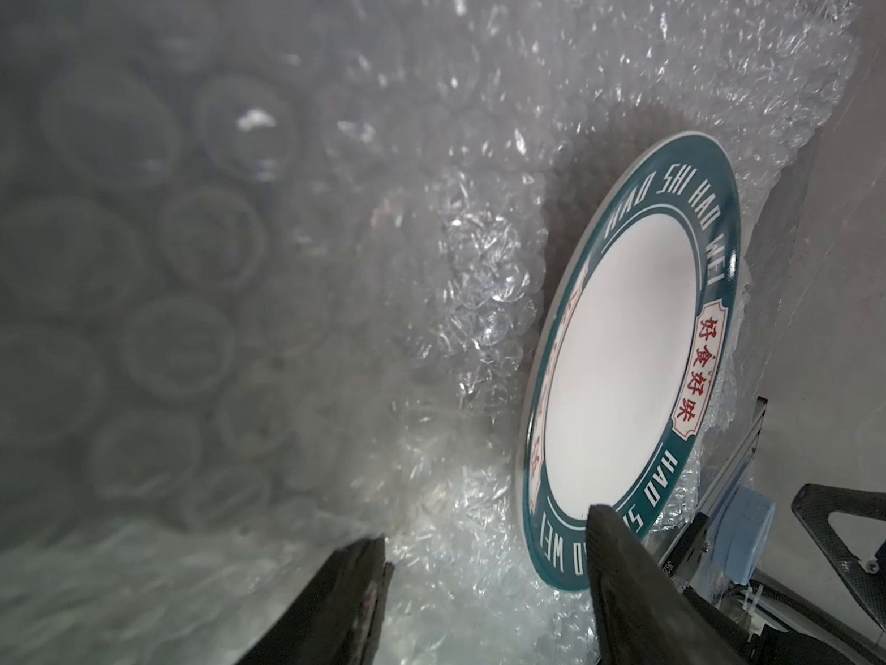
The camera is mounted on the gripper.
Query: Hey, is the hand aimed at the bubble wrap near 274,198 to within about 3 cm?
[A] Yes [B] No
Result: B
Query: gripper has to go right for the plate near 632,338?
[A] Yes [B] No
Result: A
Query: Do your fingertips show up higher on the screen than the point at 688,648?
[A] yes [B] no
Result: A
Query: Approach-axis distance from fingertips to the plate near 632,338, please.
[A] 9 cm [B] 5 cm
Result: A
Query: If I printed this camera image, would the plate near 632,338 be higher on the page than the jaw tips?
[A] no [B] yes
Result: B
